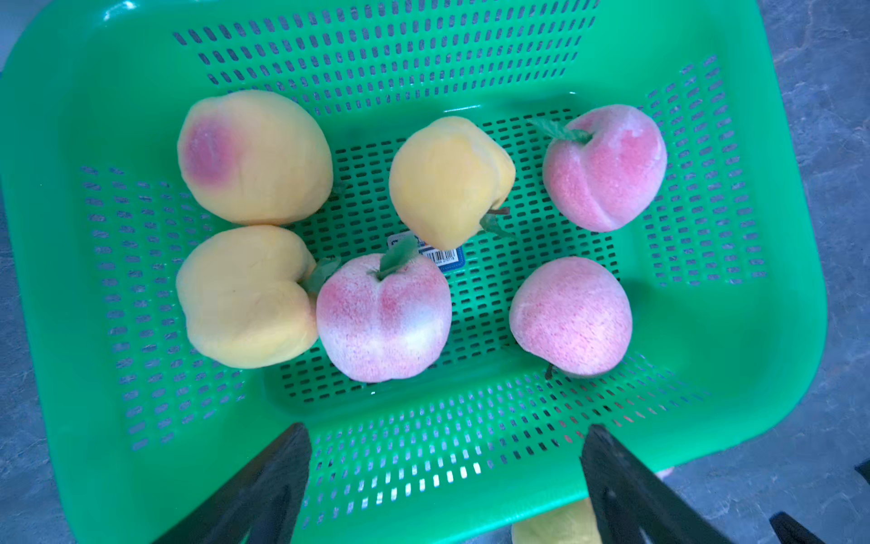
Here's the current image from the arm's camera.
If someone meant to list the pink peach seen at x=382, y=320 and the pink-red toy peach seen at x=569, y=307 from right to left but mistakenly went left to right, which would they name first, the pink peach seen at x=382, y=320 or the pink-red toy peach seen at x=569, y=307? the pink peach
Turn the image a quarter turn anticlockwise: which of the frontmost yellow peach seen at x=451, y=174 or the pink peach seen at x=382, y=320 is then nearer the right-hand edge? the pink peach
Leave the leftmost of the two items and take the other. Which one gets taken, the pink peach seen at x=382, y=320 or the pink-red toy peach seen at x=569, y=307? the pink-red toy peach
